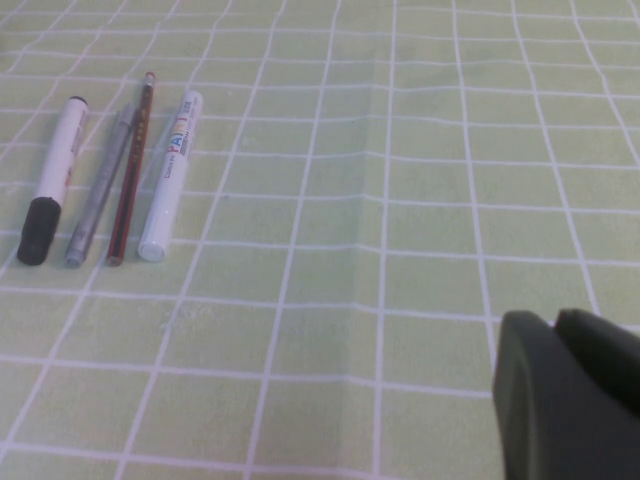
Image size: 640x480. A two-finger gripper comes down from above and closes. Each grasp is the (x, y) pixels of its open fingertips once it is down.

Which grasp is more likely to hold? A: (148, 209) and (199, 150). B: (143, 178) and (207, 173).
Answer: B

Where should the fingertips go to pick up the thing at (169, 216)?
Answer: [[147, 170], [207, 169]]

